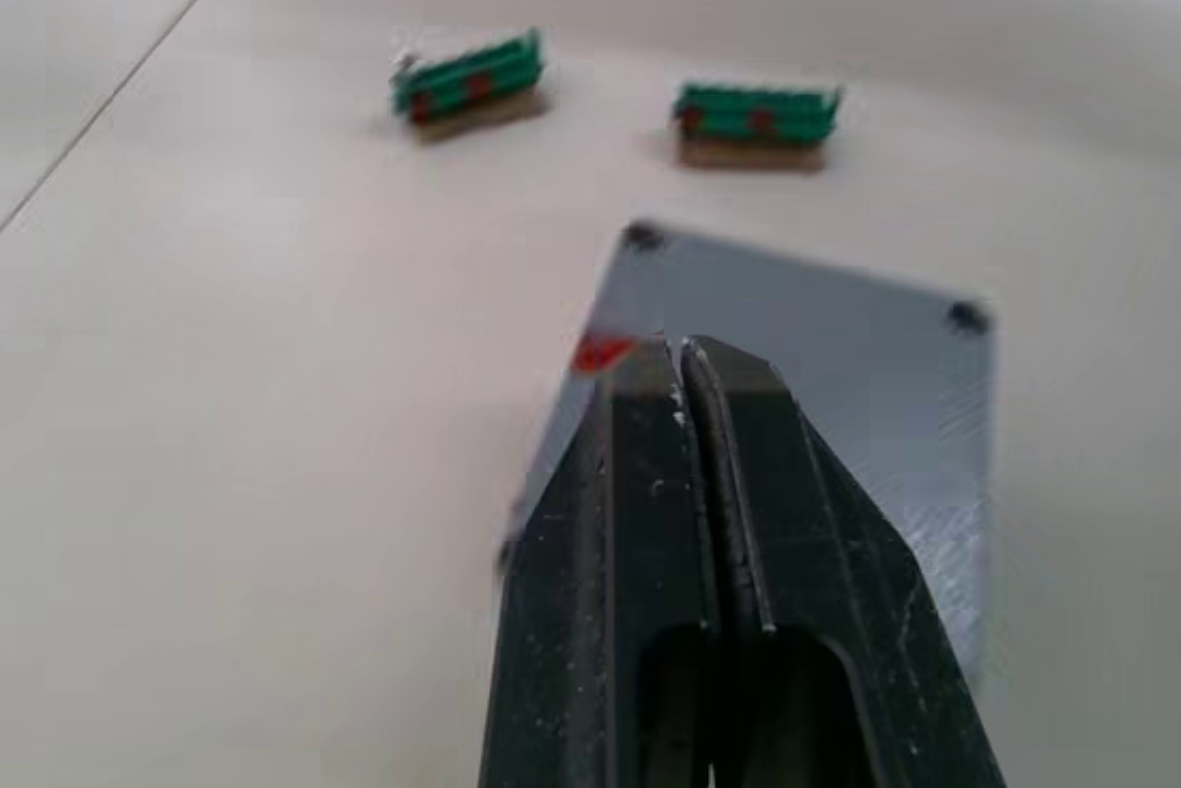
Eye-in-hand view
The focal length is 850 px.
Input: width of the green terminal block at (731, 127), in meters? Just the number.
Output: 0.021
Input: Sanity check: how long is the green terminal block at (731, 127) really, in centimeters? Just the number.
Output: 4.4
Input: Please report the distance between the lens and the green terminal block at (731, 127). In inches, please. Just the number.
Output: 9.3
